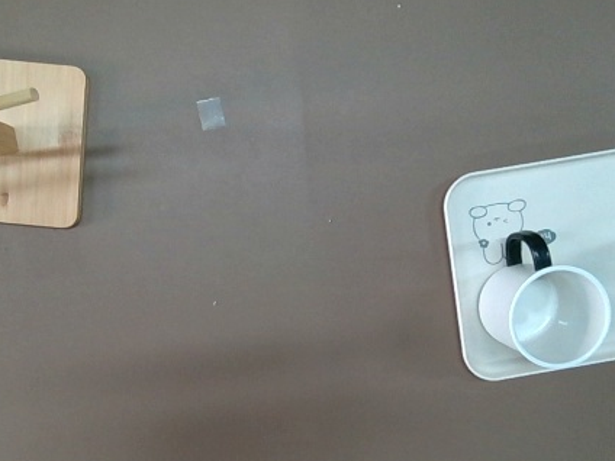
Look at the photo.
Q: Teleop here, how wide is the cup so I can set the jaws, in inches? Just the number.
A: 4.5
Q: How far off is the cup from whoever took this picture, in inches? Just the number.
A: 23.3
